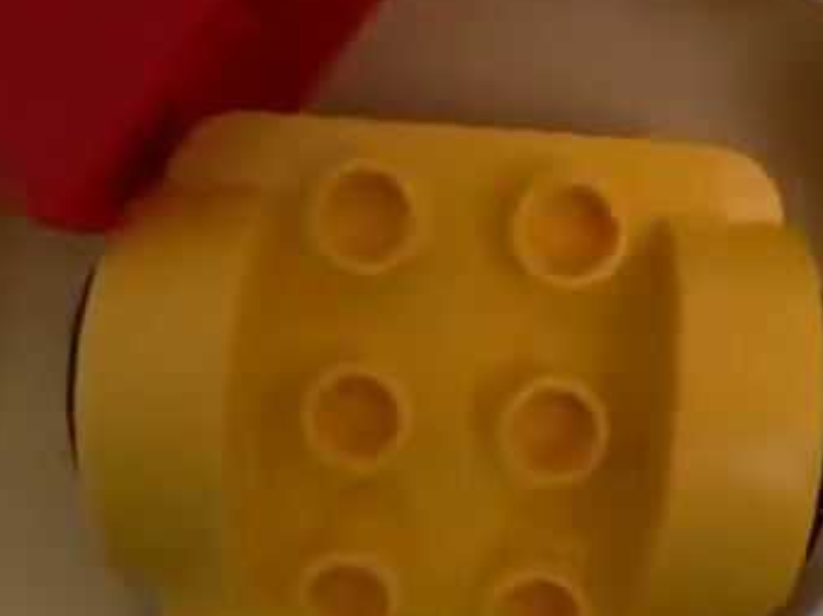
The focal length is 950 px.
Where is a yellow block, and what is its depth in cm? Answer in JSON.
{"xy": [454, 410], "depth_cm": 7.5}
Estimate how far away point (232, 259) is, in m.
0.070
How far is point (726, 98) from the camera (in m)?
0.095
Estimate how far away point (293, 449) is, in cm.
7.5
